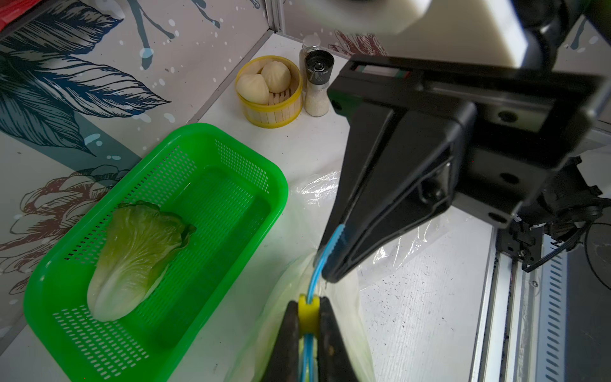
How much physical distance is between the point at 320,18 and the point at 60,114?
0.52 metres

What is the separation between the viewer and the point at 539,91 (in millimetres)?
72

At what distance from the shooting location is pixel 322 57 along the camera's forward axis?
45.4 cm

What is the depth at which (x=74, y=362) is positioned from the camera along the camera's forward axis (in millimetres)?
279

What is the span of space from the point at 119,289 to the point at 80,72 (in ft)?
1.15

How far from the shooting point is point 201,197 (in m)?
0.46

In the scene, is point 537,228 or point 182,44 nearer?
point 537,228

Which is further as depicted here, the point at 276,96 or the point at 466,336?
the point at 276,96

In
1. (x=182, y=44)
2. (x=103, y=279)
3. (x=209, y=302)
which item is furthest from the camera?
(x=182, y=44)

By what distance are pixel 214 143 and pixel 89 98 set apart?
0.23 metres

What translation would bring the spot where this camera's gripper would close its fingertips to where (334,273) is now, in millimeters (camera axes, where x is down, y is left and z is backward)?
(-11, -15, -8)

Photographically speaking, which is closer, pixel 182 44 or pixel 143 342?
pixel 143 342

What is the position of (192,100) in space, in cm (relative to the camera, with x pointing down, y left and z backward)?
(-21.6, 30.0, -57.6)

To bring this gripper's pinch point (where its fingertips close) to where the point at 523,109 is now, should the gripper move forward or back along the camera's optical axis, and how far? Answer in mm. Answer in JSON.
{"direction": "back", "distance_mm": 21}

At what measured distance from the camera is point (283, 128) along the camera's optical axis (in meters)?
0.54

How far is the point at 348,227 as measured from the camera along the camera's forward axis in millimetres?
96

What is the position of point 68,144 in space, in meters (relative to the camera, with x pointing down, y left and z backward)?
(-0.072, 0.426, -0.386)

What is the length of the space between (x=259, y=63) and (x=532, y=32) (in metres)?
0.56

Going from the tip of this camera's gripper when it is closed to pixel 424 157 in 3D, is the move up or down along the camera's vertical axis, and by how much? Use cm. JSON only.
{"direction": "up", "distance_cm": 6.1}

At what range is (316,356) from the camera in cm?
8.0

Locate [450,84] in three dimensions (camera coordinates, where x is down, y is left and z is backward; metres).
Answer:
(-0.041, -0.062, -0.091)

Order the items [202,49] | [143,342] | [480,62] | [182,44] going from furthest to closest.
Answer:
[202,49]
[182,44]
[143,342]
[480,62]

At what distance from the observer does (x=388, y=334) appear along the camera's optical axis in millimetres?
367

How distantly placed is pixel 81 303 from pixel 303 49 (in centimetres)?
61.3

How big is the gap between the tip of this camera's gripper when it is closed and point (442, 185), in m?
0.09

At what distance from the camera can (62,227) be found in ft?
1.37

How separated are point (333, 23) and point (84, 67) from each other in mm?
516
